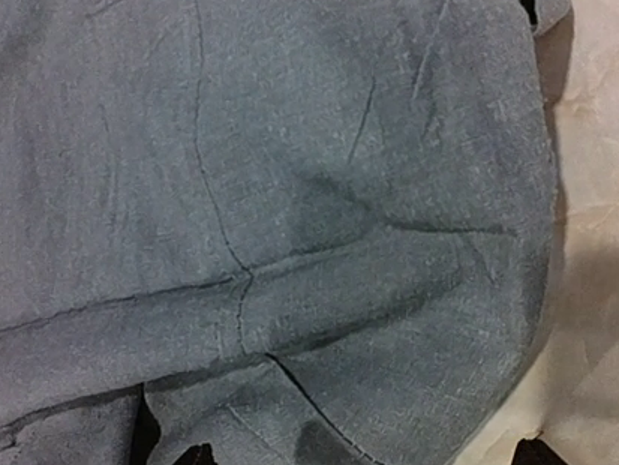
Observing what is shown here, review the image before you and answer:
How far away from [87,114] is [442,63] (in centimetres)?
13.3

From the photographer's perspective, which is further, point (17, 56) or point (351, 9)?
point (17, 56)

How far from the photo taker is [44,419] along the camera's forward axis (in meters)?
0.170

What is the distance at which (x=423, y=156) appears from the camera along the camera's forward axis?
136 millimetres

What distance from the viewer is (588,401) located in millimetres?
130

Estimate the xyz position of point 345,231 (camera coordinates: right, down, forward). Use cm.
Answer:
(1.0, 0.0, 14.5)

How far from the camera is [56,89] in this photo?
19.0 centimetres

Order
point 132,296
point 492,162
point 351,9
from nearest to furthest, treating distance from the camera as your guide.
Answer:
point 492,162 < point 351,9 < point 132,296

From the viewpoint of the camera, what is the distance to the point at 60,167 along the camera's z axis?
187 millimetres

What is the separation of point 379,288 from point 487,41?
0.240 feet

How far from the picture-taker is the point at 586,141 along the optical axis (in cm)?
13.1

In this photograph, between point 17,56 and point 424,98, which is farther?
point 17,56

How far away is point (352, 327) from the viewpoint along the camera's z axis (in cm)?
13.9

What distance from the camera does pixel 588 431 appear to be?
0.425 ft

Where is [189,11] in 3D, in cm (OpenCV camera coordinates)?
(-4.4, -7.8, 16.8)

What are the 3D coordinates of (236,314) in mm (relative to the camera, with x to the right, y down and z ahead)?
(-22, 24, 149)

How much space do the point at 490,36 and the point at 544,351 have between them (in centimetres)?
9.1

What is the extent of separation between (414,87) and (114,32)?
0.396 feet

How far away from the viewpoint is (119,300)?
6.80 inches

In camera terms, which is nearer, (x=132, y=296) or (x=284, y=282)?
(x=284, y=282)

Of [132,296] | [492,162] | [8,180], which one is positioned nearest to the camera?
[492,162]

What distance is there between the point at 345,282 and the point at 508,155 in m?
0.056

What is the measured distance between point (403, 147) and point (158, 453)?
0.421 ft
